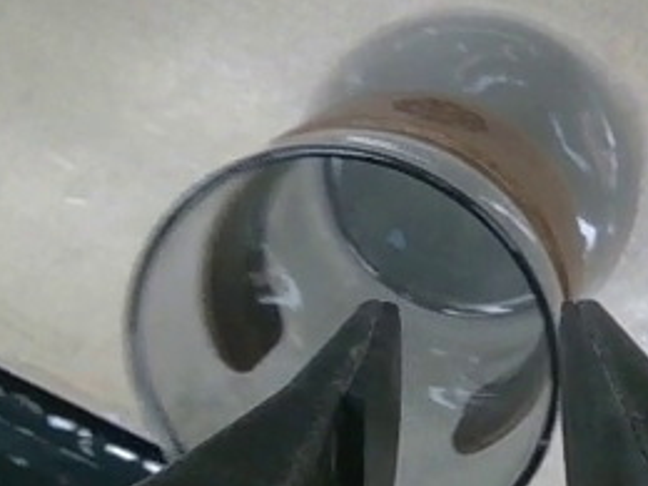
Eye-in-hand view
Question: how far apart the point at x=100, y=262 and the point at x=407, y=31
(in cm) No need to be exact. Digits only.
Answer: 12

Question: how far apart the point at x=115, y=479 and the point at x=497, y=325
(in cm) No need to be exact. Digits only.
Answer: 14

Question: how far apart the point at x=56, y=380 and the point at x=95, y=210
(in cm) No need to be exact. Digits only.
Answer: 6

